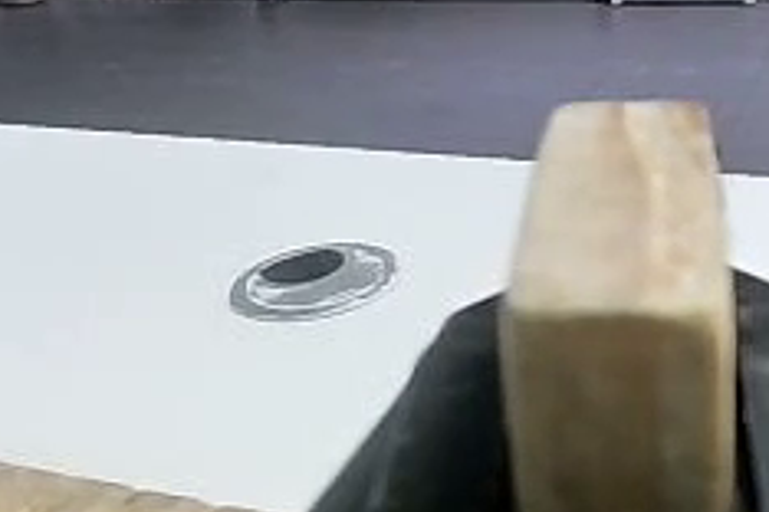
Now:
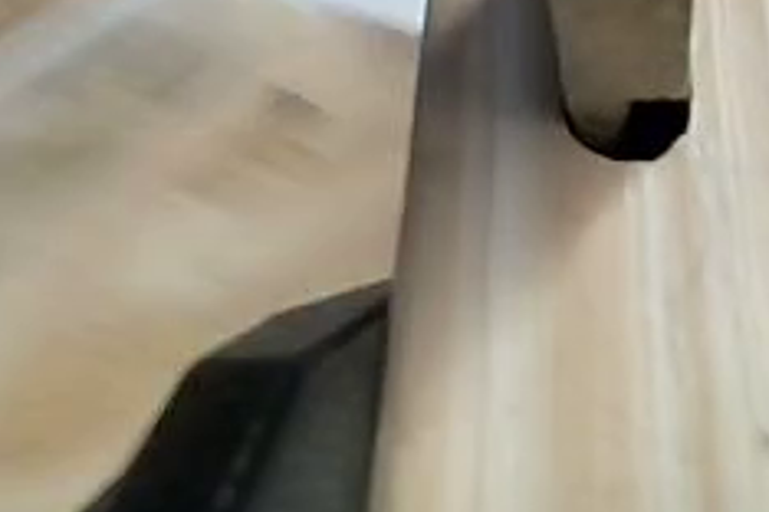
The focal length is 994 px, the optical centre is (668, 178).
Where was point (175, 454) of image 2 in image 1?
on the gripper
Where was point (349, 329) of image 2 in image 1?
on the gripper
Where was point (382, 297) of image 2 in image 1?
on the gripper
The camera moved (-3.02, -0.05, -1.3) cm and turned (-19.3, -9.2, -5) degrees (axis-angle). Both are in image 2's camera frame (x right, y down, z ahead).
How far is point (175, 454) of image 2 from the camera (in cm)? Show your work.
Match in image 1: it moves with the camera, so can't triangulate
Estimated depth: about 6.4 cm
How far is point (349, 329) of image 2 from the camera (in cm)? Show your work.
Match in image 1: it moves with the camera, so can't triangulate
Estimated depth: about 7.9 cm
